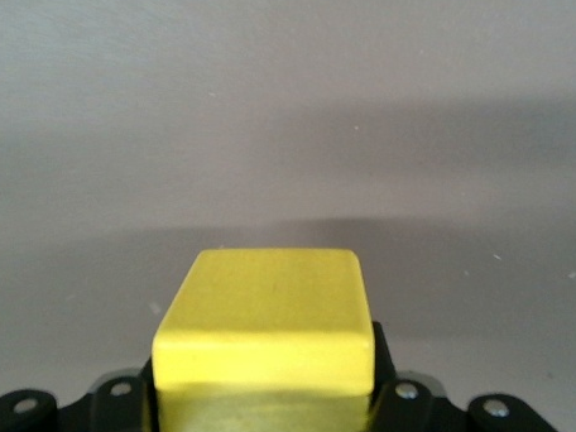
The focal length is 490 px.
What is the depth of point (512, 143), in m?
0.211
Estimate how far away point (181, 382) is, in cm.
11.2
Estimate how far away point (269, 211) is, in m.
0.217
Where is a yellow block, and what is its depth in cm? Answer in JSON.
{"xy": [263, 345], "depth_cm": 11.1}
